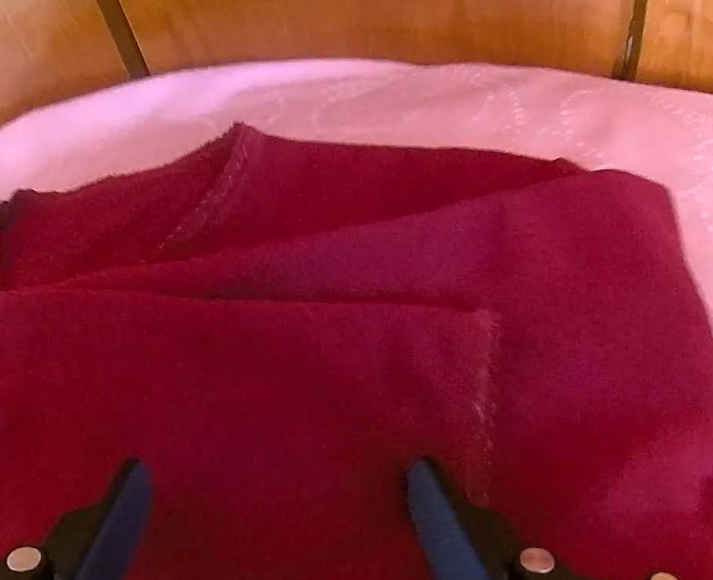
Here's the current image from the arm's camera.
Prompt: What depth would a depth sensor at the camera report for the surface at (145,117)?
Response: 29.5 cm

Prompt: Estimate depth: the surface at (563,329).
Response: 13.9 cm

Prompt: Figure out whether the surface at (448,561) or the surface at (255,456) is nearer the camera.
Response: the surface at (448,561)

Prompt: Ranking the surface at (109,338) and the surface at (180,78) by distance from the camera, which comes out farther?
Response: the surface at (180,78)

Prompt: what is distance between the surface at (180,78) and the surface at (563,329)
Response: 31.4 cm

